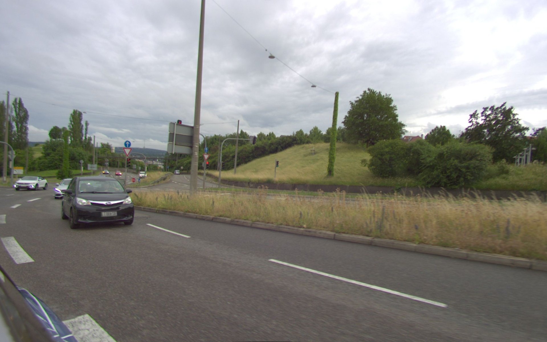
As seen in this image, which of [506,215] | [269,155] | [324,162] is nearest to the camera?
[506,215]

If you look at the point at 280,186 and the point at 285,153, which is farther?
the point at 285,153

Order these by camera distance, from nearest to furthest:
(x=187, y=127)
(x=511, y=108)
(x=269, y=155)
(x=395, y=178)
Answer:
(x=187, y=127), (x=395, y=178), (x=511, y=108), (x=269, y=155)

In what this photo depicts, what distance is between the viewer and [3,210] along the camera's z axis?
43.7 ft

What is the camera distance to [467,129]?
55.2 m

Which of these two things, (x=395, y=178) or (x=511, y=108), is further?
(x=511, y=108)

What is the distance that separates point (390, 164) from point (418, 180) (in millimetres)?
3014

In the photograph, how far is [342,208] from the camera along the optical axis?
10.4 m

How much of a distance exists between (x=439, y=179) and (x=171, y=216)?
2323 cm

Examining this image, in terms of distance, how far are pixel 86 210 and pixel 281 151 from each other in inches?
2403

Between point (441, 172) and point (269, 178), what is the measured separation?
2137cm

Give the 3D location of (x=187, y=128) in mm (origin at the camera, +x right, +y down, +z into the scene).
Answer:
(-4476, -2233, 15564)

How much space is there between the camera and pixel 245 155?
7126cm

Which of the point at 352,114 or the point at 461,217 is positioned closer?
the point at 461,217

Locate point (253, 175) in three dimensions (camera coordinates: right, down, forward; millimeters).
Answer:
(-2420, 869, 42985)

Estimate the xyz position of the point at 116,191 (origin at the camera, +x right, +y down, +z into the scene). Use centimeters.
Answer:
(-552, 76, 1024)

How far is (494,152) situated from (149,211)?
29448 mm

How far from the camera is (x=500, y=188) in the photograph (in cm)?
2307

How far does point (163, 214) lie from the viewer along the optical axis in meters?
12.8

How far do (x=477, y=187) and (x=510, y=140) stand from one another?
3269cm

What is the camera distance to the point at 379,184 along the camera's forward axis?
2897cm

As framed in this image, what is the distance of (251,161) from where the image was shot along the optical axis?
71.3 m

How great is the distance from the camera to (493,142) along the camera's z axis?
1949 inches
